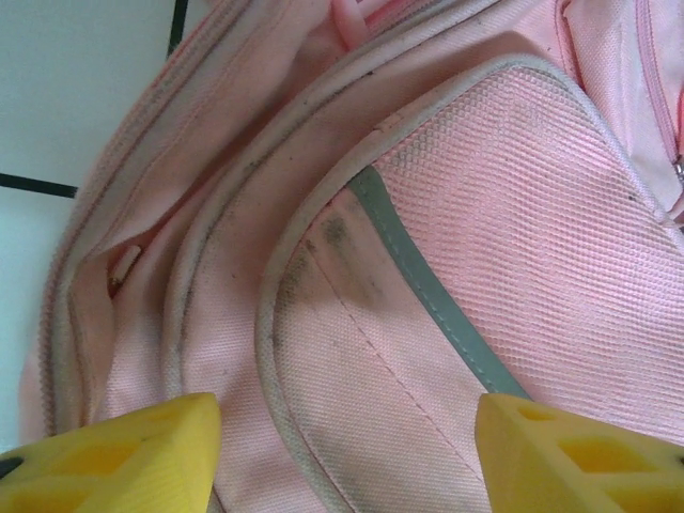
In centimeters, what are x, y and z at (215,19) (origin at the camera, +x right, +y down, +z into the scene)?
(-3.1, -6.0, 10.6)

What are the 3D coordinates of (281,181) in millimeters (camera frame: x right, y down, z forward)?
(-16, -22, 118)

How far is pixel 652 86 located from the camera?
0.518 feet

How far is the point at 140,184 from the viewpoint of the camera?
0.106 meters

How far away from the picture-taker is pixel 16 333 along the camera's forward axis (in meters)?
0.137

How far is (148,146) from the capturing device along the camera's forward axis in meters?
0.104

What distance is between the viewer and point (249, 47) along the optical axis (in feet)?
0.359

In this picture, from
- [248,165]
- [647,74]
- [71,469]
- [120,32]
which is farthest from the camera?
[647,74]

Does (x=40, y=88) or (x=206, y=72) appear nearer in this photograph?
(x=206, y=72)

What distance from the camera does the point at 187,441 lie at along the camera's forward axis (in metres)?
0.074

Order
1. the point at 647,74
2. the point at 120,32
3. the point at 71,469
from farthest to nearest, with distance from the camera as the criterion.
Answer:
the point at 647,74
the point at 120,32
the point at 71,469

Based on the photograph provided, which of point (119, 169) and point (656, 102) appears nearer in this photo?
point (119, 169)

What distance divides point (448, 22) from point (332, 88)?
41mm

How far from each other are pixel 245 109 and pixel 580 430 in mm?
106

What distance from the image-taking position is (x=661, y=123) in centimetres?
16.2

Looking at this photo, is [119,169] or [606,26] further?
[606,26]

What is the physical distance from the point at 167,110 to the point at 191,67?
0.041 feet

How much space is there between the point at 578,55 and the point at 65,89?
6.67 inches

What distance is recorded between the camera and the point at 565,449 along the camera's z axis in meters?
0.070

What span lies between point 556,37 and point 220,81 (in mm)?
112

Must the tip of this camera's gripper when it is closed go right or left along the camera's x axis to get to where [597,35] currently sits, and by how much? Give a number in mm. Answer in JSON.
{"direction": "right", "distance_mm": 86}

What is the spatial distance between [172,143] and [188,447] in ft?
0.238

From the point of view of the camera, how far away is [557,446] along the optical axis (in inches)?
2.70

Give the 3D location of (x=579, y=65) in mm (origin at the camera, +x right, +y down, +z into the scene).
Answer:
(82, -66, 144)

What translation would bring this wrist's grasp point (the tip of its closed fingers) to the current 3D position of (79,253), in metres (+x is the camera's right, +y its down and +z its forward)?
(-0.065, -0.035, 0.008)

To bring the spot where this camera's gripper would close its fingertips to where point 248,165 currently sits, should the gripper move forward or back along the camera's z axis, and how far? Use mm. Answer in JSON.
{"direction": "forward", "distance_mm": 21}

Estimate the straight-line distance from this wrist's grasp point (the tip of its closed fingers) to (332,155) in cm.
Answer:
6.9
